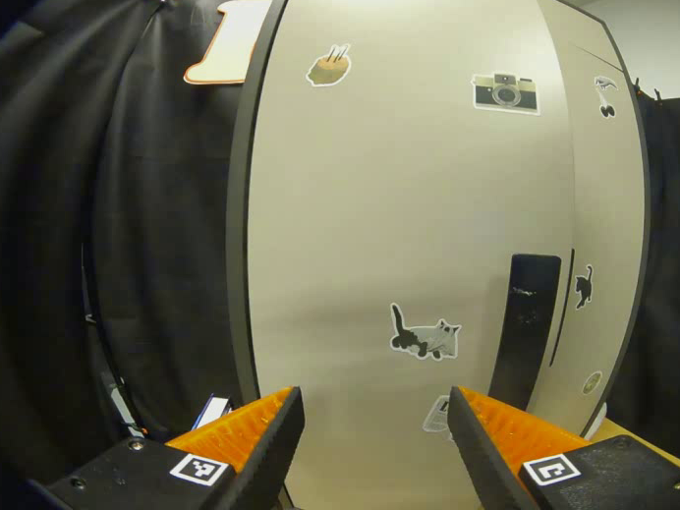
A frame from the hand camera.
Of the spot at (215,95) and the small snack sticker near (328,67), the more distant from the viewpoint is the spot at (215,95).
Of the spot at (221,425) and the spot at (311,78), the one with the larger depth is the spot at (311,78).
The range from the camera to the spot at (350,54) is twenty-one centimetres.
Looking through the camera, the spot at (267,260) is about twenty-four centimetres away.
The range from the camera to the spot at (592,96) is twenty-four centimetres.
The spot at (227,103) lies at roughly fifty-three centimetres from the camera.
